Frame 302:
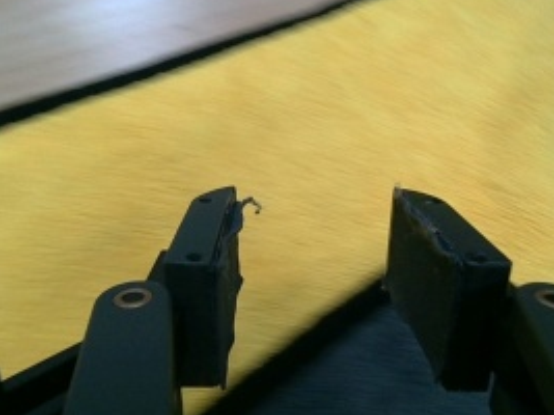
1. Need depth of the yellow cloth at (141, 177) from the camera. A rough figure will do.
16 centimetres
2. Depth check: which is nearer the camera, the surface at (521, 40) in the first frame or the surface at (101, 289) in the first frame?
The surface at (101, 289) in the first frame
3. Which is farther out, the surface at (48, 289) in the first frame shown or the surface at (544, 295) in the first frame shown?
The surface at (48, 289) in the first frame shown
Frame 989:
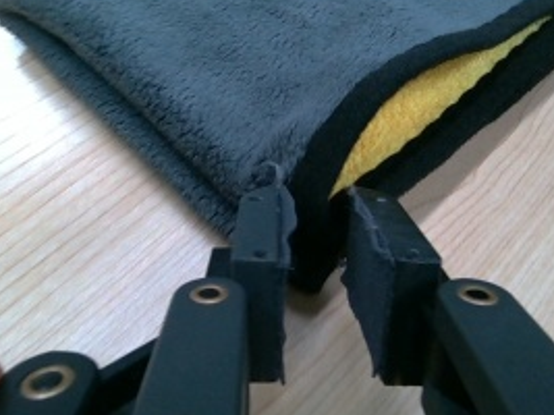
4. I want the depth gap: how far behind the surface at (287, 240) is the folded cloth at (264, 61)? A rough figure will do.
5 centimetres
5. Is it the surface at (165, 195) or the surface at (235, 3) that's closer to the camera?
The surface at (165, 195)
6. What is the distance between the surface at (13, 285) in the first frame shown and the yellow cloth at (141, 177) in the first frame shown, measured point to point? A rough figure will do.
5 centimetres
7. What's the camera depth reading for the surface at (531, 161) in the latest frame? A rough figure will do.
15 centimetres
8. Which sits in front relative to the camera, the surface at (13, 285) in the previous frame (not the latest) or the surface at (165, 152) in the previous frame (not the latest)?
The surface at (13, 285) in the previous frame (not the latest)
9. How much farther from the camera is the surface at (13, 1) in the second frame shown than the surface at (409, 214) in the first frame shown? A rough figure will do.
5 centimetres
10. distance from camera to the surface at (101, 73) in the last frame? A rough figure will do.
14 centimetres
